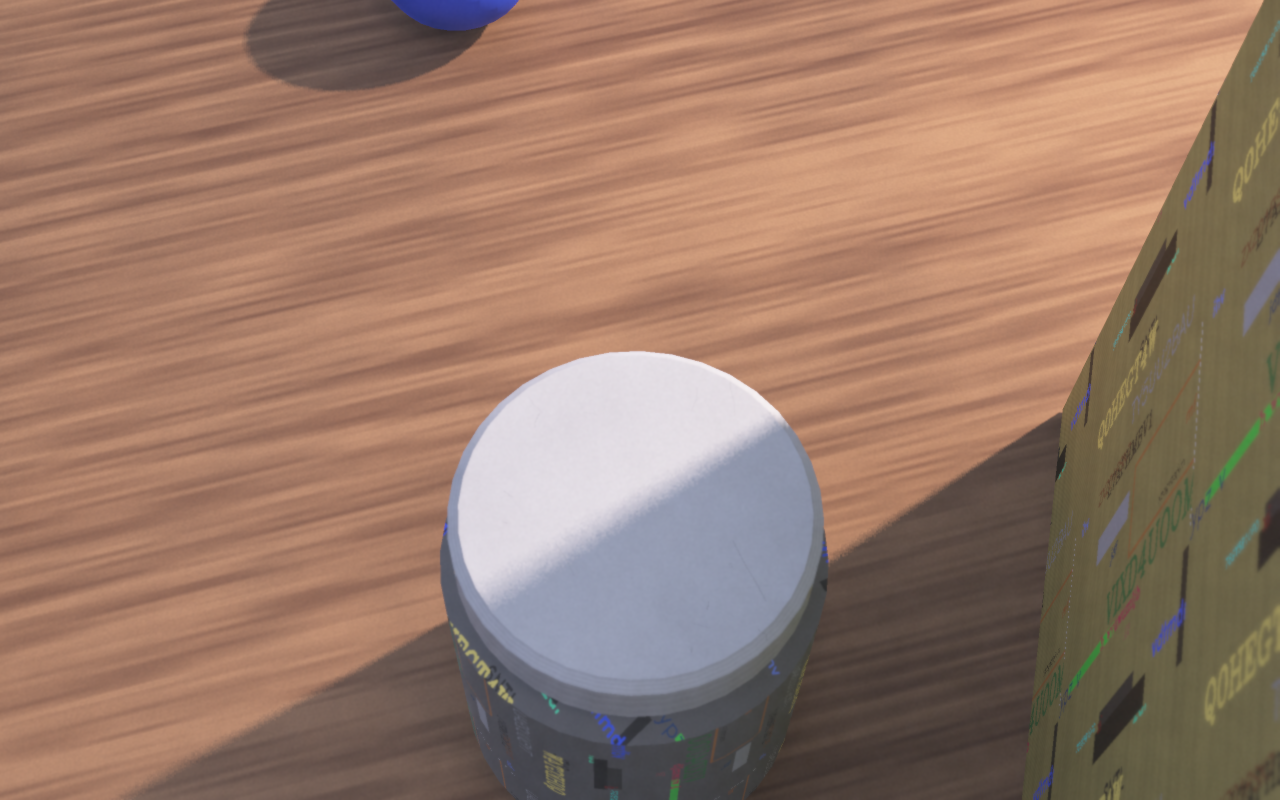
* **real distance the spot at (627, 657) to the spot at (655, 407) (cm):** 4.6
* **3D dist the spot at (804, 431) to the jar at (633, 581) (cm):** 12.9
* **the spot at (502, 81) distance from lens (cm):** 45.3
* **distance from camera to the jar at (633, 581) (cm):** 28.5
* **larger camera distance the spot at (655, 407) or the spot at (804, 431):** spot at (804, 431)
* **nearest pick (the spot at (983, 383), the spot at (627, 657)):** spot at (627, 657)
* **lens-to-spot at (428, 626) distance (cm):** 38.1
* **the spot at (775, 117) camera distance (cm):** 44.9
